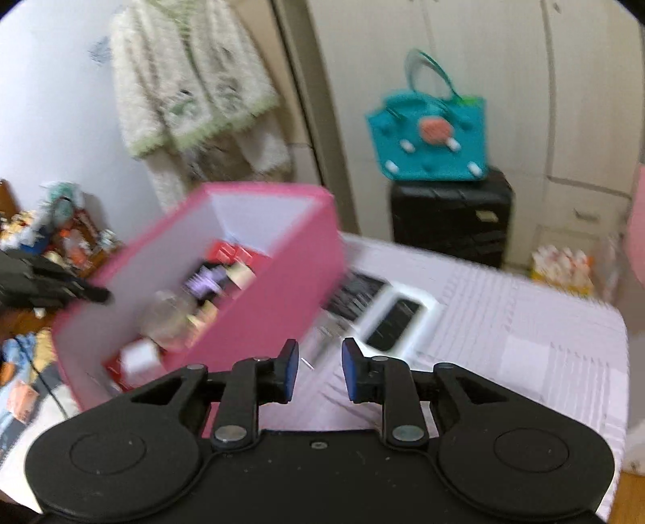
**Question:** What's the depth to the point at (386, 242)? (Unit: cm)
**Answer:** approximately 118.9 centimeters

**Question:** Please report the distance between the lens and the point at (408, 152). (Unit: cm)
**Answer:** approximately 71.8 centimeters

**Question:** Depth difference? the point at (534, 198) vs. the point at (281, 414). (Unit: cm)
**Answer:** approximately 52.1 centimeters

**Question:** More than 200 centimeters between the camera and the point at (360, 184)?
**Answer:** no

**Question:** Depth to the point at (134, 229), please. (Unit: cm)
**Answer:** approximately 136.0 centimeters

